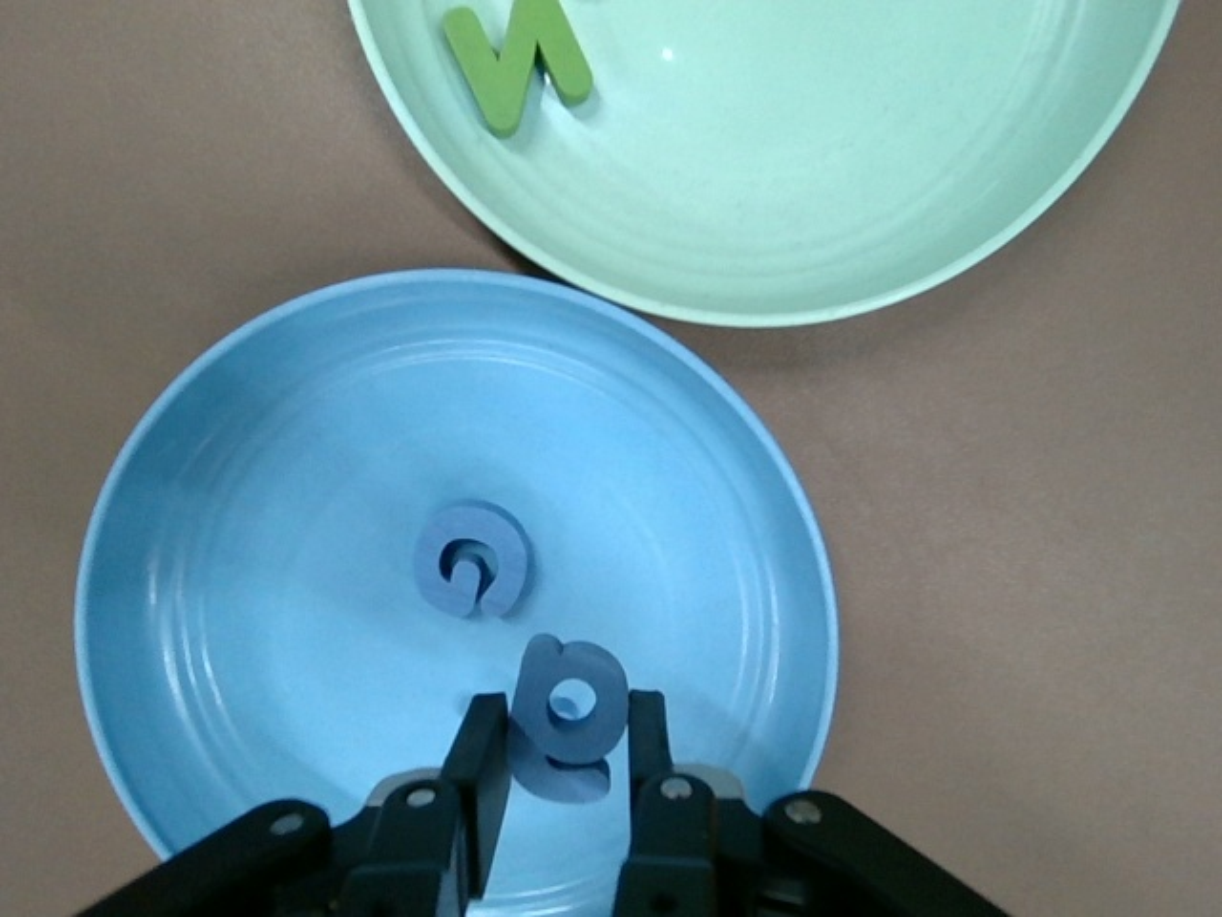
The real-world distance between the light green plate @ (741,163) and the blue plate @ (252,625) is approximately 187 millimetres.
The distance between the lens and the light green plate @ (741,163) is 198 millimetres.
